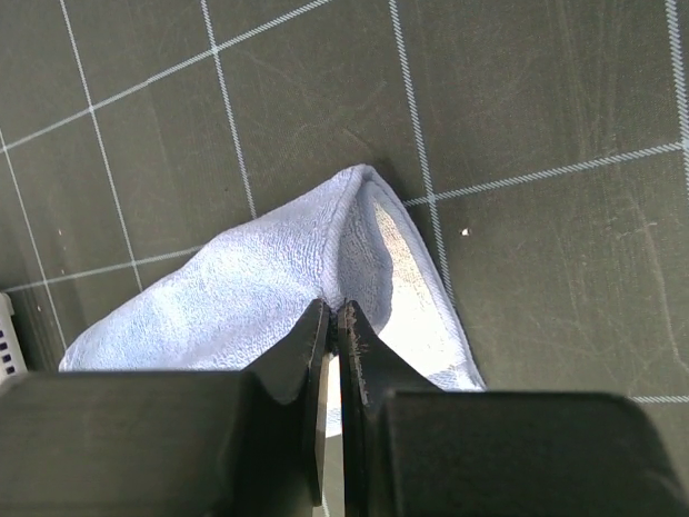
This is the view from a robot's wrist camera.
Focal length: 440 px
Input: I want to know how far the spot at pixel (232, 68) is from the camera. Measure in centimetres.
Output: 24.4 centimetres
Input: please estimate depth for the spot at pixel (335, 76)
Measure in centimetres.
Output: 22.2 centimetres
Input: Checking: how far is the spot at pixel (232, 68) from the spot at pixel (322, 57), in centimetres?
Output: 5.6 centimetres
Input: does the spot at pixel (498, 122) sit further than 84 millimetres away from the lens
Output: yes
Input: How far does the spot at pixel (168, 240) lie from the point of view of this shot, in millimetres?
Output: 287 millimetres
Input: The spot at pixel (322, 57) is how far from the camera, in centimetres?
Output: 22.3 centimetres
